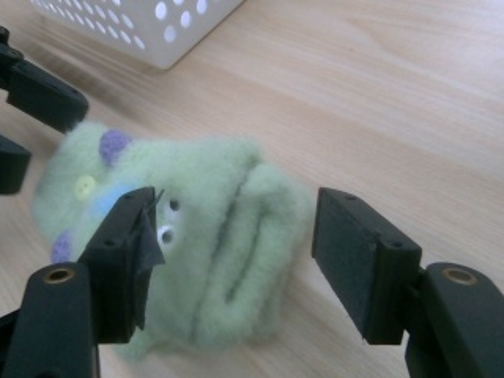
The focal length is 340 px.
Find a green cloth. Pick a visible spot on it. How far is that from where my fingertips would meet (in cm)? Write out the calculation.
Where the fingertips would meet: at (231, 208), depth: about 11.2 cm
Green cloth: at (235, 211), depth: about 12.5 cm
Forward = object depth - fingertip depth = 12.5 - 11.2 = 1.3 cm
Right of the fingertips: about 0.3 cm
Down from the fingertips: about 0.2 cm
Total distance = sqrt(forward^2 + right^2 + down^2) = sqrt(1.3^2 + 0.3^2 + 0.2^2) = 1.3 cm
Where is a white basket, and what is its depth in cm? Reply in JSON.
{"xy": [151, 29], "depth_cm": 20.3}
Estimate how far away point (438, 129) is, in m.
0.155
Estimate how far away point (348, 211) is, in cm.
8.3
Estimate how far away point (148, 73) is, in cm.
23.6
